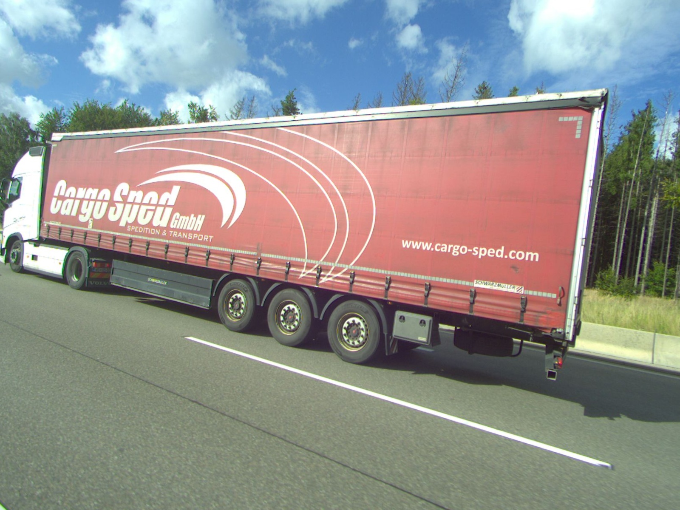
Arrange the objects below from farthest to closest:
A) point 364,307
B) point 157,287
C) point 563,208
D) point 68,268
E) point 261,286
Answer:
point 68,268 → point 157,287 → point 261,286 → point 364,307 → point 563,208

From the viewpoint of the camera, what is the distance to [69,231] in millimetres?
11289

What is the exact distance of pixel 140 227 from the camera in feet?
31.5

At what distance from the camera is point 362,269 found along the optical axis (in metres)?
6.57

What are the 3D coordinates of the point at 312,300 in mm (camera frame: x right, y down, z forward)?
(-494, 794, 7585)

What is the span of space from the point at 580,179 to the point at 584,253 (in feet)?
2.88

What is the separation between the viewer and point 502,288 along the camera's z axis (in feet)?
18.0

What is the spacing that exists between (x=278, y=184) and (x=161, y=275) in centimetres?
355

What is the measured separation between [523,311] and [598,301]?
2.73ft

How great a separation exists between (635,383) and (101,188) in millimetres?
12667

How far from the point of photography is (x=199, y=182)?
28.8 feet

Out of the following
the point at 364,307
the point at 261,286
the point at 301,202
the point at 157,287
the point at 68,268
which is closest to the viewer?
the point at 364,307

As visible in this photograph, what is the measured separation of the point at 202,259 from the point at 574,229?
660 cm

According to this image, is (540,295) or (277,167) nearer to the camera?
(540,295)

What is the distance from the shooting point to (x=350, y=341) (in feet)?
22.1

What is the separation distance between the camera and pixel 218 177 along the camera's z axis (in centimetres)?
847

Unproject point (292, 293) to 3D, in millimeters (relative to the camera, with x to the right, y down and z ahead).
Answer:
(-832, 658, 7385)

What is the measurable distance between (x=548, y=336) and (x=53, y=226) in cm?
1257

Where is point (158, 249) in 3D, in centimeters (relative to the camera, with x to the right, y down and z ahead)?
(-399, -11, 924)

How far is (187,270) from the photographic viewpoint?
964cm

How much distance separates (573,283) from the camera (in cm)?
509

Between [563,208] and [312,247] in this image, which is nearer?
[563,208]

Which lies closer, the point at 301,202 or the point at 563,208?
the point at 563,208
